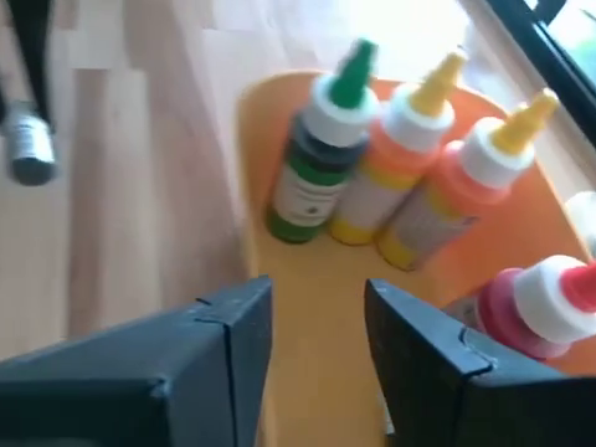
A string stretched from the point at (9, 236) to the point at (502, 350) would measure 219 mm.
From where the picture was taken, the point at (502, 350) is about 69 mm away.
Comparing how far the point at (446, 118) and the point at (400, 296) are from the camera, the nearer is the point at (400, 296).
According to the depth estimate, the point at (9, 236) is 196 mm from the camera.
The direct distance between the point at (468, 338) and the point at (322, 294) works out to 150 mm.
